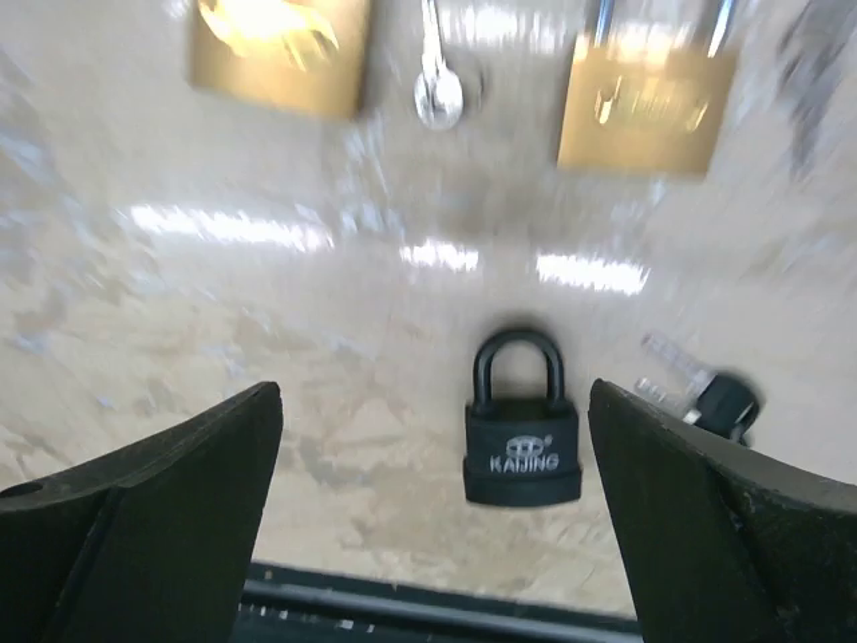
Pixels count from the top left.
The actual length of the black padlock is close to 8.6 cm.
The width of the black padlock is 5.1 cm.
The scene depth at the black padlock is 24.0 cm.
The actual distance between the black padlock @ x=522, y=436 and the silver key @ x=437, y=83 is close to 15.3 cm.
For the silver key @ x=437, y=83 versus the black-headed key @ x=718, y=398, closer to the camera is the silver key.
